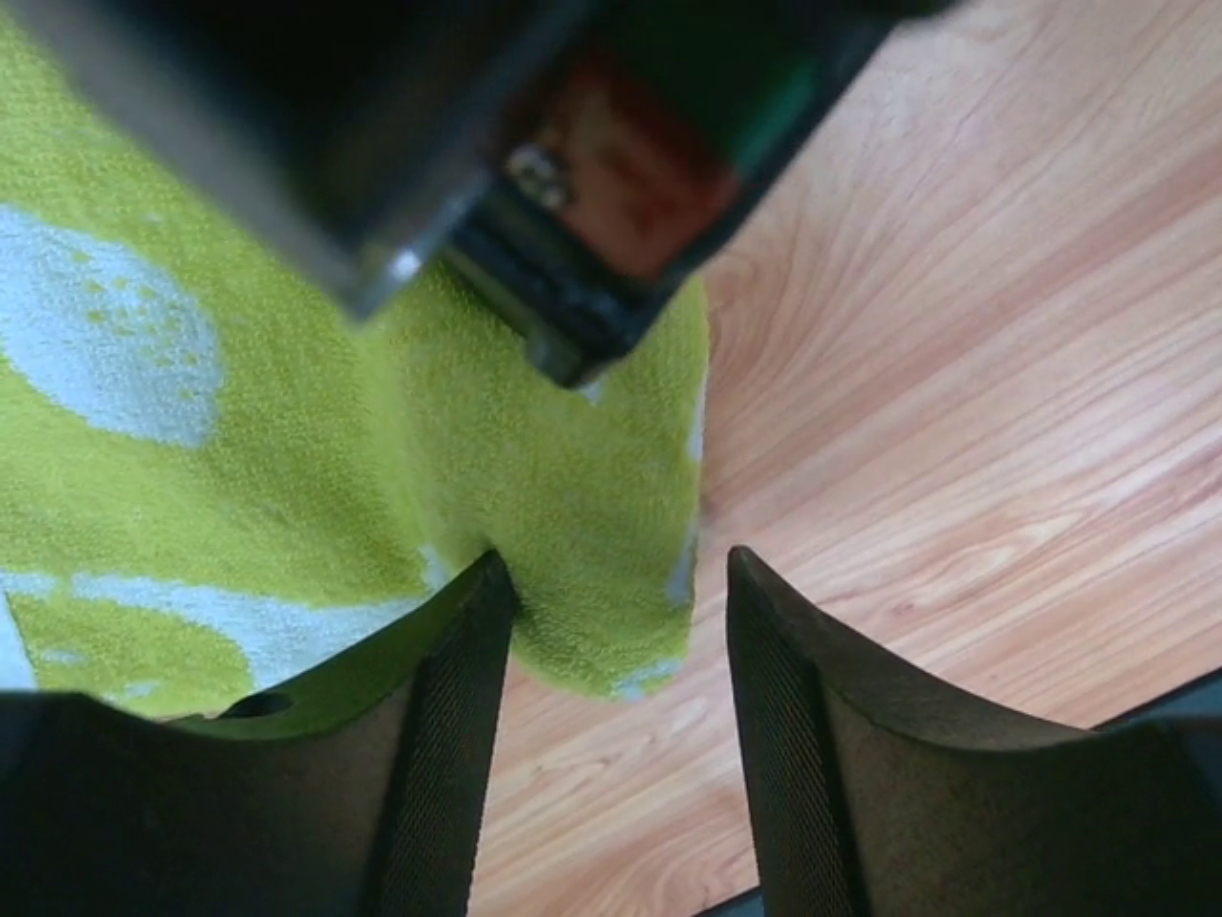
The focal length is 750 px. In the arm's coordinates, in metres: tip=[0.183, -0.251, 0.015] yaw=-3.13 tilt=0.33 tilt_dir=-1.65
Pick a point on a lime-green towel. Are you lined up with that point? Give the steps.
Lime-green towel: at (243, 478)
Where the gripper would land: (618, 566)
Offset right in the picture: about -0.066 m
Offset up in the picture: about 0.024 m
Picture right, in the arm's axes = (cos(yaw), sin(yaw)) = (cos(-3.13), sin(-3.13)) = (-1.000, -0.012)
Picture up, in the arm's axes = (-sin(yaw), cos(yaw)) = (0.012, -1.000)
Move = offset right * picture right + offset up * picture up = -0.066 * (-1.000, -0.012) + 0.024 * (0.012, -1.000) = (0.066, -0.023) m
Target = tip + move = (0.183, -0.251) + (0.066, -0.023) = (0.249, -0.274) m
Length of the move = sqrt(0.066^2 + (-0.023)^2) = 0.070 m
Lined up (within 0.02 m)? 0.070 >= 0.02, so no
